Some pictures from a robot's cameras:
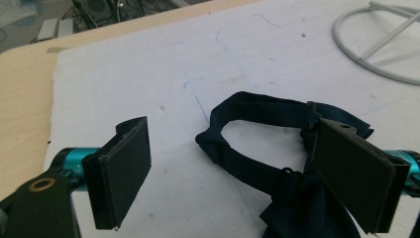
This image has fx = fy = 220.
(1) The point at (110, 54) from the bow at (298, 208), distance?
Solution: Taking depth into account, the point at (110, 54) and the bow at (298, 208) are 24.4 cm apart.
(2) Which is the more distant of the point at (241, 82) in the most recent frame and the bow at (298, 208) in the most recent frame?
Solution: Between the point at (241, 82) in the most recent frame and the bow at (298, 208) in the most recent frame, the one lying at greater depth is the point at (241, 82) in the most recent frame.
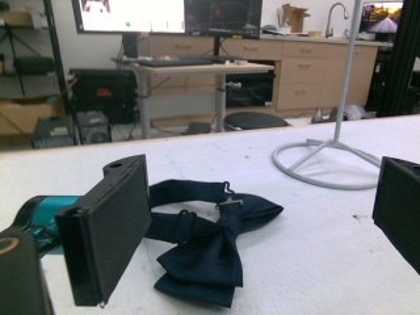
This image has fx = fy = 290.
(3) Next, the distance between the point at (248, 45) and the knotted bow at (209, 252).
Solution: The segment joining the point at (248, 45) and the knotted bow at (209, 252) has a length of 265.3 cm.
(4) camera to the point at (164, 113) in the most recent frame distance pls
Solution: The range from the camera to the point at (164, 113) in the most recent frame is 190.3 cm.
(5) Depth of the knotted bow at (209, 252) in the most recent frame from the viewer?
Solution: The camera sees the knotted bow at (209, 252) in the most recent frame at a depth of 17.3 cm.
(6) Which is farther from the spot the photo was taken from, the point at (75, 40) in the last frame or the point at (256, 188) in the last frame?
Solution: Between the point at (75, 40) in the last frame and the point at (256, 188) in the last frame, the object deeper in the scene is the point at (75, 40) in the last frame.
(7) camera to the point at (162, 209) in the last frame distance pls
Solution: The point at (162, 209) in the last frame appears at a camera distance of 24.8 cm.
